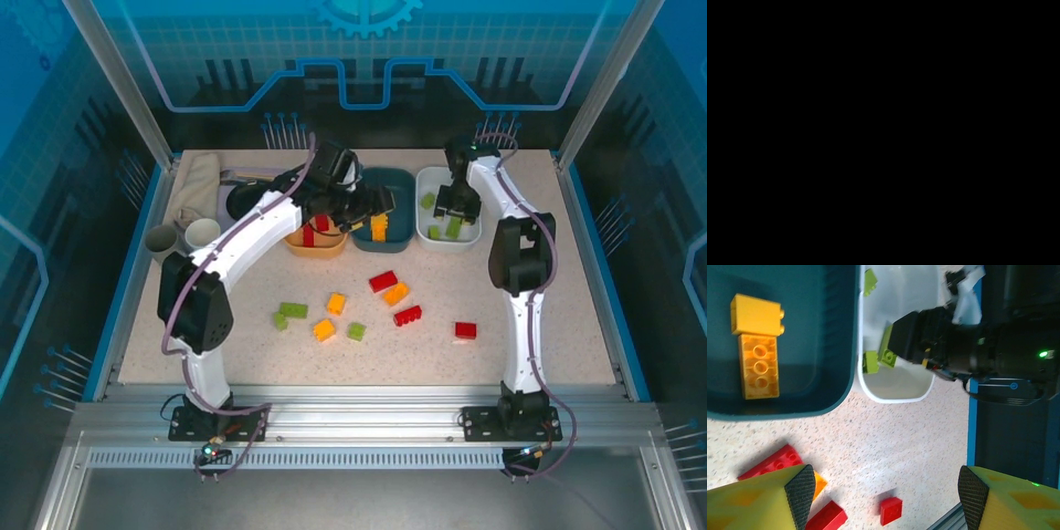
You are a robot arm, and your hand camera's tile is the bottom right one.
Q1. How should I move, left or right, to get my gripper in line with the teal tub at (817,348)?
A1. Confirmed: left.

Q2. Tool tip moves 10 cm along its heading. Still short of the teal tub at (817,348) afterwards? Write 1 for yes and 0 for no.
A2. 1

